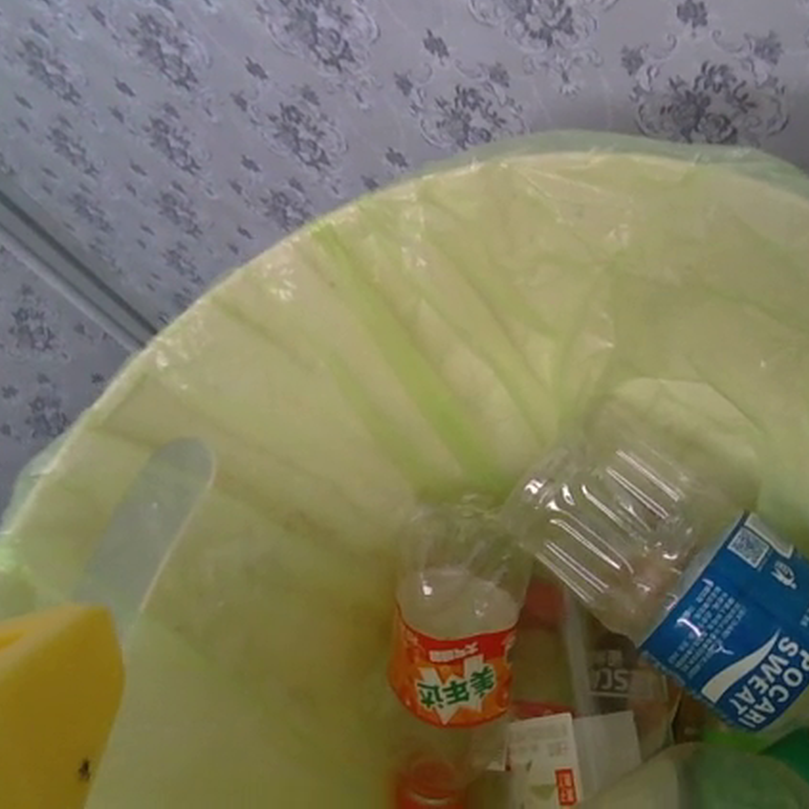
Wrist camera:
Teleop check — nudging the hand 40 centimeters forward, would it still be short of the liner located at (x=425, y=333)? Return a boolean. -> false
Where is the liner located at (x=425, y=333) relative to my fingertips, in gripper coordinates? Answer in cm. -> left 1.5 centimeters, down 4.2 centimeters and forward 18.8 centimeters
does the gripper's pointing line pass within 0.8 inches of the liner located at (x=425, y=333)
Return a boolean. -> false
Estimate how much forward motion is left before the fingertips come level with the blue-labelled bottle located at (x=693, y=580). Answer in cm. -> 13.7 centimeters
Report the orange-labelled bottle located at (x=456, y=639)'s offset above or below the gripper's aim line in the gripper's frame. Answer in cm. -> down 16.7 centimeters
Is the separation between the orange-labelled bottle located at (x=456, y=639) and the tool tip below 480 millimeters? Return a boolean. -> true
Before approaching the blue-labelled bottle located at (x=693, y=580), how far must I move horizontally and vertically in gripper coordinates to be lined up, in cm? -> right 8.1 centimeters and down 11.6 centimeters
